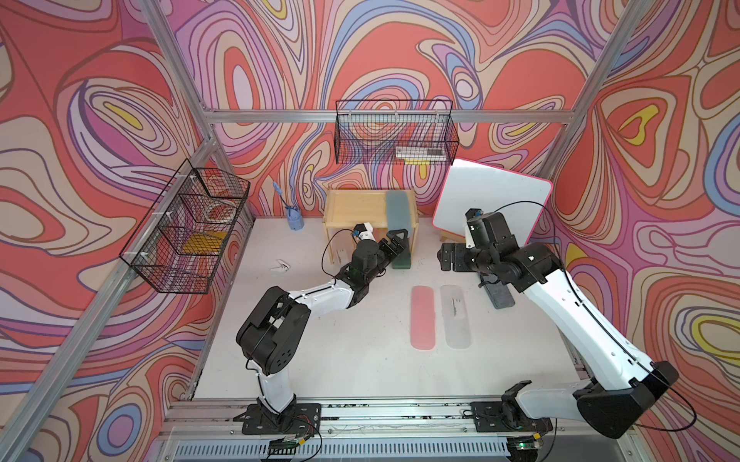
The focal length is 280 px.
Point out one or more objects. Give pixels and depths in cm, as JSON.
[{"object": "clear pencil case top", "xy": [456, 322], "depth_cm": 92.4}, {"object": "blue pen cup", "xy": [295, 215], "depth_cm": 113.0}, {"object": "green circuit board", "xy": [287, 444], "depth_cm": 71.5}, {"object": "yellow item in basket", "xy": [206, 243], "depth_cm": 73.2}]
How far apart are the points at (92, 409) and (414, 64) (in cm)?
112.4
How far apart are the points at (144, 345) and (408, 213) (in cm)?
80.3
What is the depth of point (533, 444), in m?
0.711
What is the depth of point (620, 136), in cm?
76.2
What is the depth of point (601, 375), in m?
0.424
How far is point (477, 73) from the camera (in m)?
0.852
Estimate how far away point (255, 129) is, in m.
0.960
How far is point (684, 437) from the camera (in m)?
0.614
